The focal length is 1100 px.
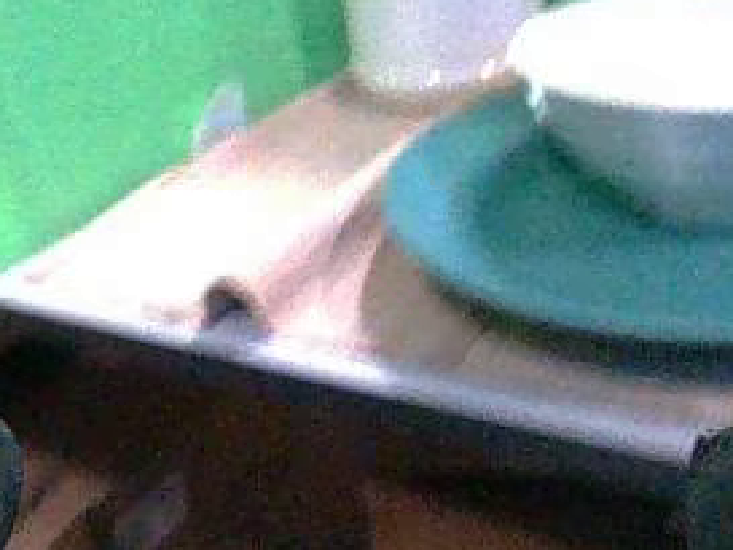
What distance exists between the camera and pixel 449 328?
1.297 ft

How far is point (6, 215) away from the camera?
479mm

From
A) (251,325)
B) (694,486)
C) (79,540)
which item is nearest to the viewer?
(694,486)

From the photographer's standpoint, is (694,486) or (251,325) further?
(251,325)

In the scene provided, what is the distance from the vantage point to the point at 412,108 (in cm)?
58.5

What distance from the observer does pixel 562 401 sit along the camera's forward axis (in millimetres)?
355

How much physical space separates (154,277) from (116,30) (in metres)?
0.129

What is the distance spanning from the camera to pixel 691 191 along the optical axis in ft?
1.280

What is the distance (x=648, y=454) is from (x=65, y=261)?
10.65 inches

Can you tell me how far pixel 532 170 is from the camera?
1.549ft

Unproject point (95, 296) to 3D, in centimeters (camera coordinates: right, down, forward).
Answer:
(-11.4, 0.9, 45.2)

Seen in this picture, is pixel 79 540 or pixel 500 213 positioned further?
pixel 79 540

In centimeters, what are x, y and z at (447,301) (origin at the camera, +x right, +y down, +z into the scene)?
(2.9, 1.1, 40.8)

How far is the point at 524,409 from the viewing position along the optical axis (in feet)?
1.161

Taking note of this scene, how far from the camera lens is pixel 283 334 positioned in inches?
16.05

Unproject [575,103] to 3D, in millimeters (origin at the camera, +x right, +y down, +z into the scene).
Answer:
(69, -57, 381)

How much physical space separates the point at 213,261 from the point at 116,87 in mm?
112

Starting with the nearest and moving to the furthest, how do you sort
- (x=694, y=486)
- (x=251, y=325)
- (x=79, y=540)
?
(x=694, y=486) → (x=251, y=325) → (x=79, y=540)

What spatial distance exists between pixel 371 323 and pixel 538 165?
0.117 meters

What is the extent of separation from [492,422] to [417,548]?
0.287 m

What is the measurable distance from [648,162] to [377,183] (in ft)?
0.471

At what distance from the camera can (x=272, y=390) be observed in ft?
1.315
